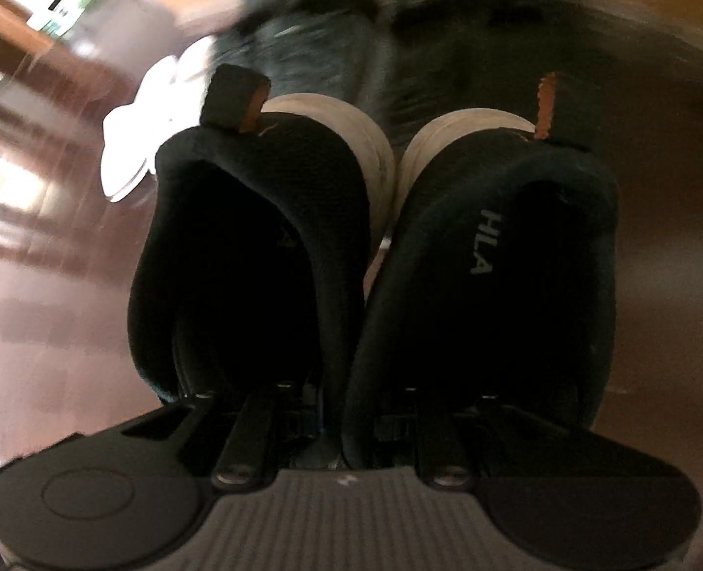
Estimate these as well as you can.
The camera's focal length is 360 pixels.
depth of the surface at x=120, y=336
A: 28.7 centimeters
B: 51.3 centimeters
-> B
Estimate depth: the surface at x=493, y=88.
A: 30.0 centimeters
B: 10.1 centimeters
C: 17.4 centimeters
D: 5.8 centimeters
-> A
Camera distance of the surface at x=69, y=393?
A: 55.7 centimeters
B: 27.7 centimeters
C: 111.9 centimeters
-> A
